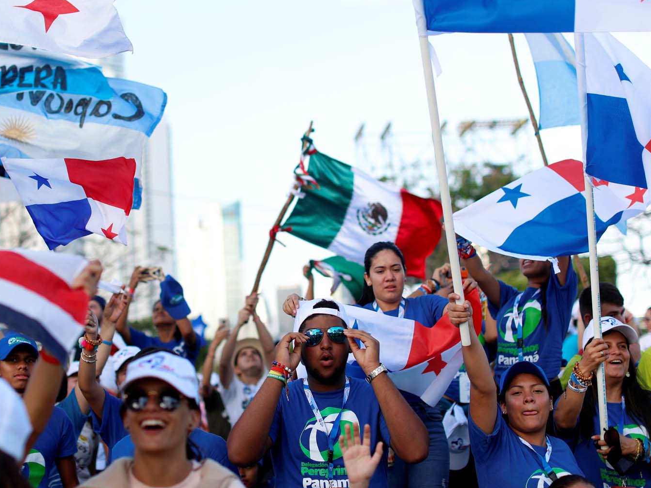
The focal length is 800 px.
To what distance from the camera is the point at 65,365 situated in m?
3.05

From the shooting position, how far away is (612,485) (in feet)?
16.0

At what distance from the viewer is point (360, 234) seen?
26.9 ft

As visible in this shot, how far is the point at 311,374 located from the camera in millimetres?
4529

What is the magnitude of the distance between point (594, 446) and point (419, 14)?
277 centimetres

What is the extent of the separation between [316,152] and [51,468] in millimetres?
4642

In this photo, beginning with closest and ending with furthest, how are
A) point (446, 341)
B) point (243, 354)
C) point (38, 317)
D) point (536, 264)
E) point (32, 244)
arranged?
point (38, 317) < point (446, 341) < point (536, 264) < point (243, 354) < point (32, 244)

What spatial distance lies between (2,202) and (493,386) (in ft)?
18.3

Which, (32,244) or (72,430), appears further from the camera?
(32,244)

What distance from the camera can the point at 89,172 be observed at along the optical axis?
668 centimetres

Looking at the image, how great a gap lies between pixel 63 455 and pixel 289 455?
1318 mm

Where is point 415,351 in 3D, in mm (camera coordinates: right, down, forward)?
(576, 690, 5169)

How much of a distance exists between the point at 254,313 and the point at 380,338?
2143 millimetres

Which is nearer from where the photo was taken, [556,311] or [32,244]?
[556,311]

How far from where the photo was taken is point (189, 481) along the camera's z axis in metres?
3.11

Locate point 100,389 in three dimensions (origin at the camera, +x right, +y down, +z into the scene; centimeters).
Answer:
(-138, 89, 486)

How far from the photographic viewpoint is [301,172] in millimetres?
8181

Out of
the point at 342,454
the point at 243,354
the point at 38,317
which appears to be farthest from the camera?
the point at 243,354

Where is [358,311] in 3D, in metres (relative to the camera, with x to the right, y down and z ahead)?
(0.22, 0.45, 5.37)

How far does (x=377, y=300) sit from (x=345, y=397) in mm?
1317

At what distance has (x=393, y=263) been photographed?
5.64m

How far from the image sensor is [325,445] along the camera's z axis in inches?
167

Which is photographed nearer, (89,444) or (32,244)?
(89,444)
